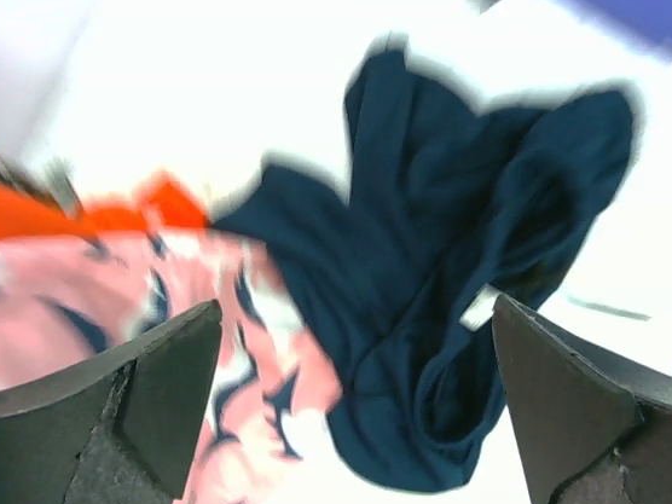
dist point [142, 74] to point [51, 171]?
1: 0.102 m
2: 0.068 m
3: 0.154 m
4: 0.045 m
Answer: 3: 0.154 m
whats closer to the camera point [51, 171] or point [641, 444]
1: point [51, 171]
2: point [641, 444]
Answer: 2: point [641, 444]
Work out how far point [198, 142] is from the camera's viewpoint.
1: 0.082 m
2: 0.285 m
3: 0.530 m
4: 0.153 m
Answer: 3: 0.530 m
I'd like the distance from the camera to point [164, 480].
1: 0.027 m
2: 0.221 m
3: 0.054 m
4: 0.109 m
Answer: 4: 0.109 m
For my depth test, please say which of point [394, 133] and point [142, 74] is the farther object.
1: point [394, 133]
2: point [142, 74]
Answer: 2: point [142, 74]
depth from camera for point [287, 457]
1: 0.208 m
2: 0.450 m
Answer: 2: 0.450 m
